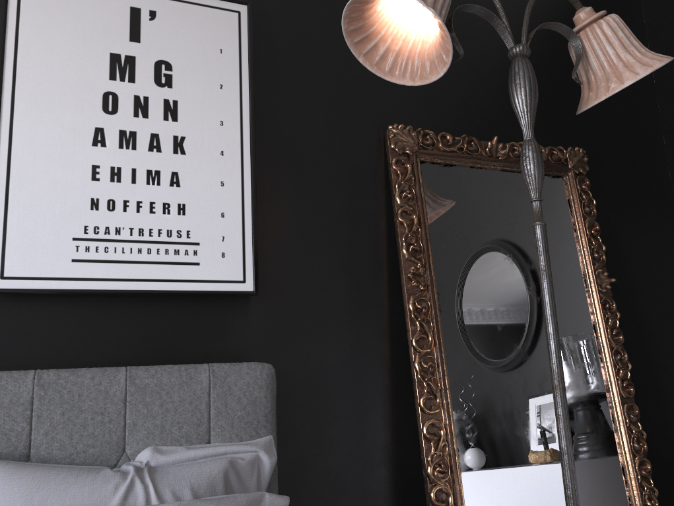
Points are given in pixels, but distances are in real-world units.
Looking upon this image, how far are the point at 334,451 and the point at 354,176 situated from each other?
1.00 meters

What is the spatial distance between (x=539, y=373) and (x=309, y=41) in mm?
1541

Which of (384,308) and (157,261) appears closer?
(157,261)

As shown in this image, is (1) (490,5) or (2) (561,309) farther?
(1) (490,5)

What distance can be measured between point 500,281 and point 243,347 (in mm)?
1025

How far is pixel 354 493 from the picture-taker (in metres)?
1.95

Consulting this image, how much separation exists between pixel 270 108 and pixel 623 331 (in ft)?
5.85

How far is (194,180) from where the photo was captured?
6.33 ft

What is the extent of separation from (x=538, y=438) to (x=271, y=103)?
1562mm

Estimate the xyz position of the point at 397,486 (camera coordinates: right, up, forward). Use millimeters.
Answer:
(211, -811, 2017)

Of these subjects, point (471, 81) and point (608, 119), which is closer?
point (471, 81)

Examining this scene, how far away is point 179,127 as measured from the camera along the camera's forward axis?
1.95m

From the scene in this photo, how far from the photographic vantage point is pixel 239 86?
2.06 m

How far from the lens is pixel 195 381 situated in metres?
1.69

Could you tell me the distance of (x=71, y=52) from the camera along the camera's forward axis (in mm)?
1869

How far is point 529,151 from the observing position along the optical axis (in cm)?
166

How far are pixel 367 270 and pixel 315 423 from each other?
1.88ft

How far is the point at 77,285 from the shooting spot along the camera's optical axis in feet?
5.67

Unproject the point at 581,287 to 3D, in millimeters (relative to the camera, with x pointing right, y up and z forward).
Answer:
(1012, -141, 2418)

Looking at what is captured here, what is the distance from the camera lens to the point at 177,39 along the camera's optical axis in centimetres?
202

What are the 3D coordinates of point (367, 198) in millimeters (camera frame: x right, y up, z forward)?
(115, 206, 2218)

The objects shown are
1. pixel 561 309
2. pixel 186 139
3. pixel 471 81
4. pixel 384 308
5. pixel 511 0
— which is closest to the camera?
pixel 186 139

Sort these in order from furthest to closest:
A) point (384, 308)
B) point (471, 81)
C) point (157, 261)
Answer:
point (471, 81), point (384, 308), point (157, 261)
